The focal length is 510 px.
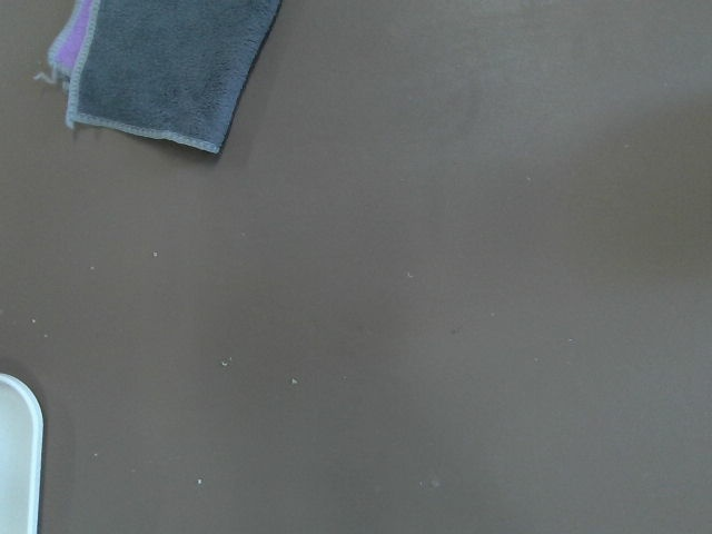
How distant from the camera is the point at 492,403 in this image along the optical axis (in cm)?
31.0

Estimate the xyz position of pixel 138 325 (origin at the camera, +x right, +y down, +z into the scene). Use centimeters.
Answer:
(-14.3, 3.9, 33.5)

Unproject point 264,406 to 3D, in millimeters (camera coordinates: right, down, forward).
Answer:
(-59, 89, 325)

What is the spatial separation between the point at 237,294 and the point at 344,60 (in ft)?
0.533

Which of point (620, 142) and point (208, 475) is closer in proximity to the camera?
point (620, 142)

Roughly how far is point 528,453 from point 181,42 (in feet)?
1.087

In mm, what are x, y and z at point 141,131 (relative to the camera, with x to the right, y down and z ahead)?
(-138, -86, 329)

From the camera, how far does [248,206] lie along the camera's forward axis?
1.078 ft

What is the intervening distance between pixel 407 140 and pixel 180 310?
18.1cm

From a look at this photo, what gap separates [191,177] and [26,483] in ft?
0.758

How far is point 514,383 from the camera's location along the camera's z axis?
12.16 inches

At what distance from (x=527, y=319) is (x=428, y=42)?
0.180 m

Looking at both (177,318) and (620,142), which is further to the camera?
(177,318)

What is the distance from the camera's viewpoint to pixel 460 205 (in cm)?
31.4

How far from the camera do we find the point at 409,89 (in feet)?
1.047

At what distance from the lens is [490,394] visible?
31.0 centimetres

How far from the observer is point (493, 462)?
1.014 feet

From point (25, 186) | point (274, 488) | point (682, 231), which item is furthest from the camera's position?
point (25, 186)

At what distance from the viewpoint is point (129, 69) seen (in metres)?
0.328

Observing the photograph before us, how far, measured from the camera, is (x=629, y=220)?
304mm

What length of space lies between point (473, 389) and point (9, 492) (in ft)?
1.026

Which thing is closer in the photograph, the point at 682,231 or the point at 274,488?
the point at 682,231

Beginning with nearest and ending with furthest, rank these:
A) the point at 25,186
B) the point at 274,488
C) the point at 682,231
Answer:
the point at 682,231 → the point at 274,488 → the point at 25,186
